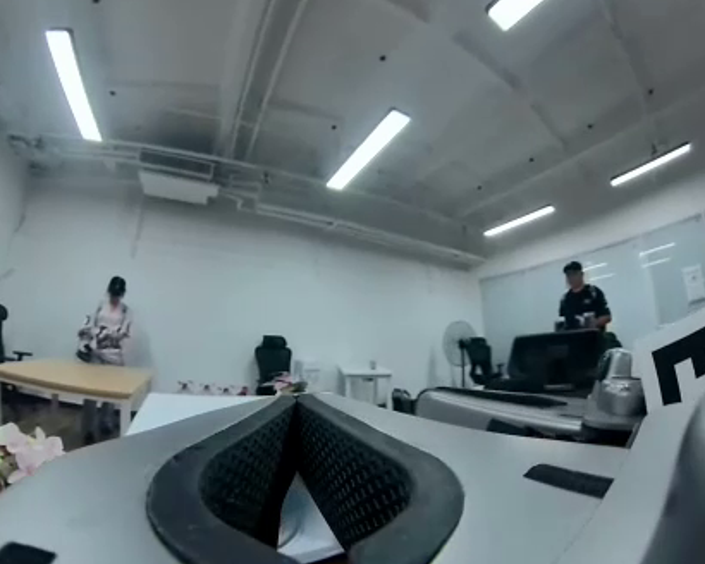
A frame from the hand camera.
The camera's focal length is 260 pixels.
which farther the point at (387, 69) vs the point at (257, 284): The point at (257, 284).
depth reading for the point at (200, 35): 141 cm.
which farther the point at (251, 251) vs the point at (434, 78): The point at (251, 251).
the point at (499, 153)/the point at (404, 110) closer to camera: The point at (404, 110).
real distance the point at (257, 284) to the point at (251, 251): 48 cm.
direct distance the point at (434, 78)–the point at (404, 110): 53 cm.
